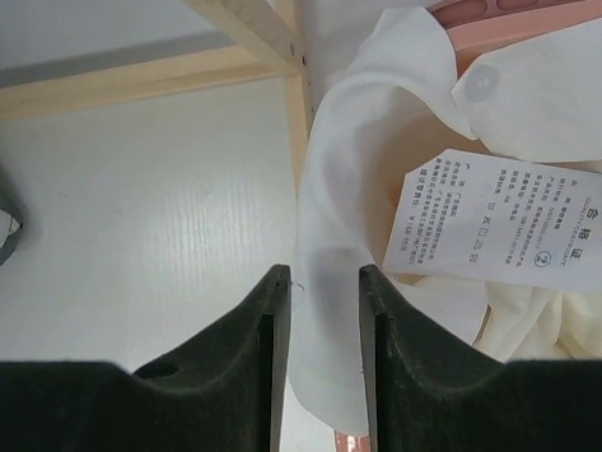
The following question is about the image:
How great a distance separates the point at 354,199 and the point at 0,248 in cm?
31.7

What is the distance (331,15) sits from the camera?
0.322 meters

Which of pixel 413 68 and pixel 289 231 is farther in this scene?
pixel 289 231

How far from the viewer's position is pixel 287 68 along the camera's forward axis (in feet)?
0.955

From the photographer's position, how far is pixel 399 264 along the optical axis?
18.7 centimetres

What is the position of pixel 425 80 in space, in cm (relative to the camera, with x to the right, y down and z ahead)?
(3.8, -4.4, 14.8)

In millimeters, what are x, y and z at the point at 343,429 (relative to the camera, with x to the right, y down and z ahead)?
(14, 68, 166)

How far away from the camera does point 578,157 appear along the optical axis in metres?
0.158

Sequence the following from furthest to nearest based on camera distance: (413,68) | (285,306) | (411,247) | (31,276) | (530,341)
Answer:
(31,276) > (530,341) > (411,247) > (413,68) > (285,306)

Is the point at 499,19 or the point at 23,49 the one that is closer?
the point at 499,19

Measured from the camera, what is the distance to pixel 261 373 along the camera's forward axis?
3.33 inches

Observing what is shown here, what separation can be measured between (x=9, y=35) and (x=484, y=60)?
36.5cm

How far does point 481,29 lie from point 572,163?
6.6 centimetres

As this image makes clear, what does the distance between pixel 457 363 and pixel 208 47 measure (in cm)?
31.4

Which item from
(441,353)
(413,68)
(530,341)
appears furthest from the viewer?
(530,341)

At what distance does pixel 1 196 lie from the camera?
37.2 cm

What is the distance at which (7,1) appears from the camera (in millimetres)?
374

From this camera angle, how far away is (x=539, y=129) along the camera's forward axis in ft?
0.519

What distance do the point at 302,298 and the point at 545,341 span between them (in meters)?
0.145

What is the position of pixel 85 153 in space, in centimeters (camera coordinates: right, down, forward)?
(-15.6, -5.3, 36.9)

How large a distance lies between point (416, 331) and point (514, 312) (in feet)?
0.476

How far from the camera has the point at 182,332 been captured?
363mm

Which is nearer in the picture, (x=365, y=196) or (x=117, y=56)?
(x=365, y=196)
